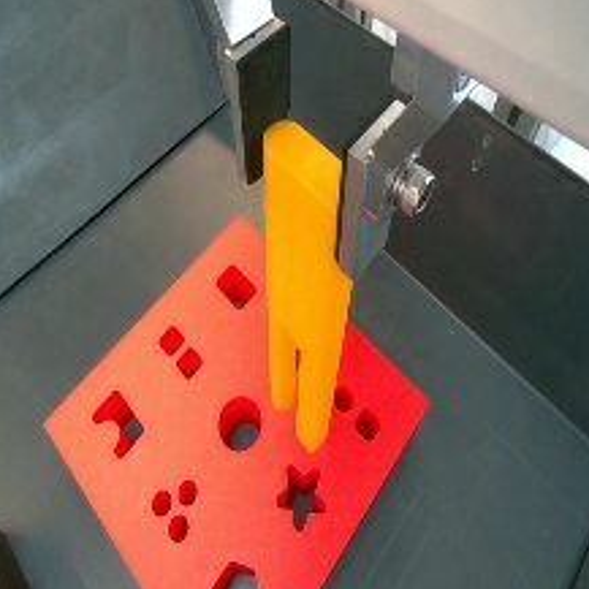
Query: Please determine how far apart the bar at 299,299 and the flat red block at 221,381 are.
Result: 206 millimeters.
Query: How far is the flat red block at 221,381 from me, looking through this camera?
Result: 363 millimeters.
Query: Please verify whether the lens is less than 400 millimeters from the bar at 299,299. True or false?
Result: True.
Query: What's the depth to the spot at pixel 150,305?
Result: 447 millimeters.
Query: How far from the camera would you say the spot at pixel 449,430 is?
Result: 399 millimeters.
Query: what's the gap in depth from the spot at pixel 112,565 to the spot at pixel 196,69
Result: 203 millimeters.
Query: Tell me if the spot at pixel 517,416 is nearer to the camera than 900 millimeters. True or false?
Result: True.
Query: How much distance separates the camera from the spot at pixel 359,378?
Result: 366 millimeters.
